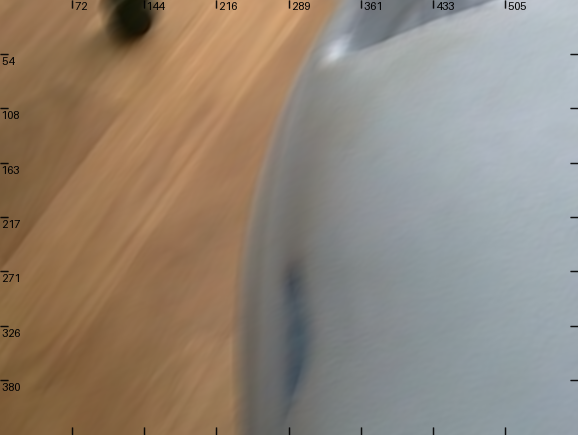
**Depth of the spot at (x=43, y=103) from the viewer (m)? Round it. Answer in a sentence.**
The camera's distance to the spot at (x=43, y=103) comes out to 0.82 meters.

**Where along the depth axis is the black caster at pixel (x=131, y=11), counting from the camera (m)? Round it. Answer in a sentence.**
Along the camera's viewing axis, the black caster at pixel (x=131, y=11) is 0.84 meters out.

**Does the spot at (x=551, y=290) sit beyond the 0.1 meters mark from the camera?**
no

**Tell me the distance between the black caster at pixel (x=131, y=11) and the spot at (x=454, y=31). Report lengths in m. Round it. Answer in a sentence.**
As the crow flies, the black caster at pixel (x=131, y=11) to the spot at (x=454, y=31) is 0.78 meters.

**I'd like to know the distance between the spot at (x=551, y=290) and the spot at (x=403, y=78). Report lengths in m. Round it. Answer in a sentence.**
Measured in 3D, the distance from the spot at (x=551, y=290) to the spot at (x=403, y=78) is 0.04 meters.

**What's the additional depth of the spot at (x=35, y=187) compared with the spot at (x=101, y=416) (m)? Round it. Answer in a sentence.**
Along the depth axis, the spot at (x=35, y=187) lies beyond the spot at (x=101, y=416) by 0.15 meters.

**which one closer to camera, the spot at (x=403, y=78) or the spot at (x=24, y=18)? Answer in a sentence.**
Measured from the camera, the closer of the spot at (x=403, y=78) and the spot at (x=24, y=18) is the spot at (x=403, y=78).

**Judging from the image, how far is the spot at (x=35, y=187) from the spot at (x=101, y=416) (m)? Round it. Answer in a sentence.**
The direct distance between the spot at (x=35, y=187) and the spot at (x=101, y=416) works out to 0.25 meters.

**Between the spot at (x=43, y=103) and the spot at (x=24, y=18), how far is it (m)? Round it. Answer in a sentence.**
As the crow flies, the spot at (x=24, y=18) to the spot at (x=43, y=103) is 0.14 meters.

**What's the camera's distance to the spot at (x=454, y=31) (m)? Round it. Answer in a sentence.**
In this image, the depth of the spot at (x=454, y=31) is roughly 0.10 meters.

